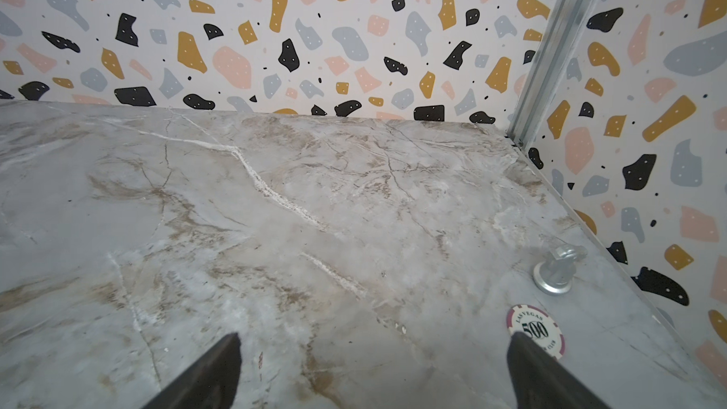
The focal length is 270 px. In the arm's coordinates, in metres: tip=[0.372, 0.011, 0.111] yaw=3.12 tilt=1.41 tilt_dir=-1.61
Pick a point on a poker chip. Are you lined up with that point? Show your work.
Poker chip: pixel (527, 318)
Where the gripper would land if it went straight down: below the image
Offset right in the image ≈ 0.126 m
Offset up in the image ≈ 0.071 m
Image right, in the arm's axes = (cos(yaw), sin(yaw)) = (cos(3.12), sin(3.12)) = (-1.000, 0.022)
Image up, in the arm's axes = (-sin(yaw), cos(yaw)) = (-0.022, -1.000)
Move = offset right * image right + offset up * image up = 0.126 * (-1.000, 0.022) + 0.071 * (-0.022, -1.000) = (-0.128, -0.068) m
Goal = tip + move = (0.372, 0.011) + (-0.128, -0.068) = (0.244, -0.057) m
Distance to move = sqrt((-0.128)^2 + (-0.068)^2) = 0.145 m
Lined up (within 0.02 m)? 0.145 >= 0.02, so no
